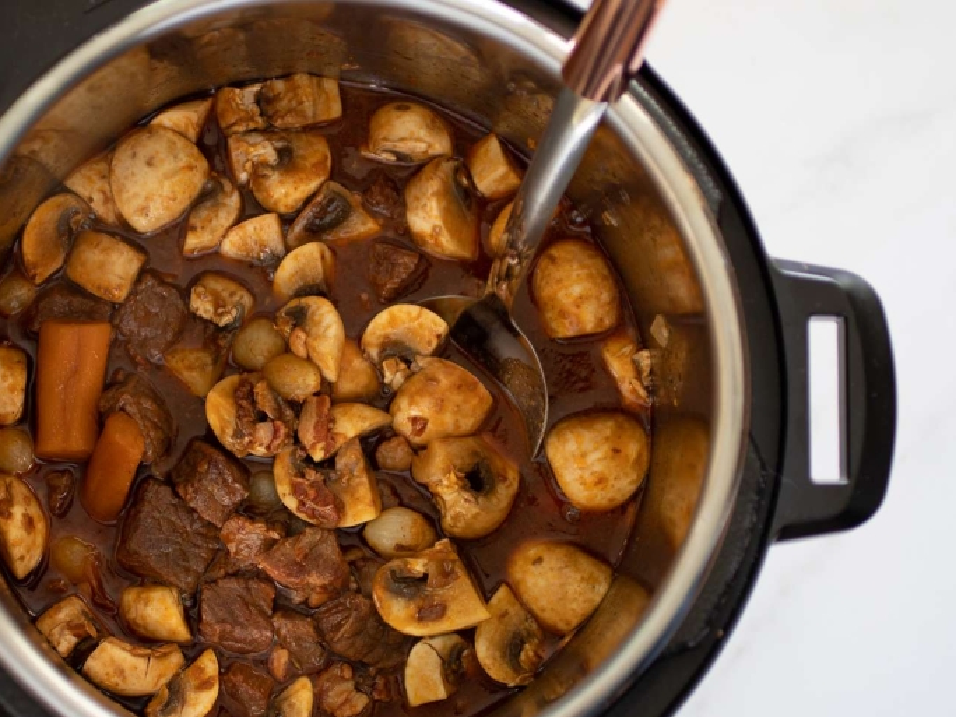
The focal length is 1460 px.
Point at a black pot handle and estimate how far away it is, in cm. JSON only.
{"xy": [853, 397], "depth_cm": 41.8}
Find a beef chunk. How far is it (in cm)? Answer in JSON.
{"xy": [165, 538], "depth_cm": 46.6}
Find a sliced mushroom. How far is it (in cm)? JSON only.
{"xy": [428, 593], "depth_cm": 46.5}
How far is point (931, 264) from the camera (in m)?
0.526
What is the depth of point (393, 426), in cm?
47.5
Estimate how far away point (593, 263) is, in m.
0.476
